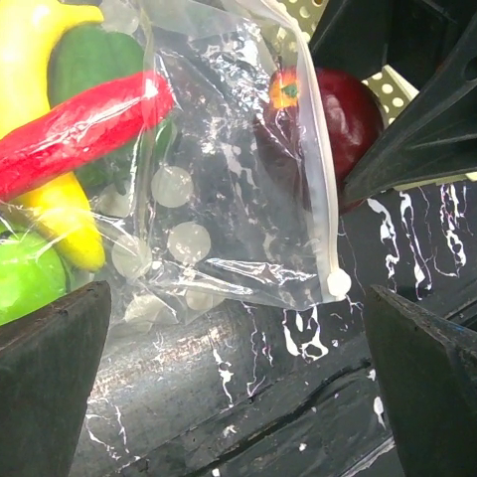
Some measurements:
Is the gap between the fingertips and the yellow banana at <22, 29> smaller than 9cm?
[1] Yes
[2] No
[2]
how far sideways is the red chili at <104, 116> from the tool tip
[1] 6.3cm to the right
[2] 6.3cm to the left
[2]
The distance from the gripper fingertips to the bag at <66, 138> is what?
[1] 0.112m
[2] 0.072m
[1]
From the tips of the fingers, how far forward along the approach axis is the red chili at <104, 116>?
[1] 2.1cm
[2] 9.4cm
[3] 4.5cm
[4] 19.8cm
[2]
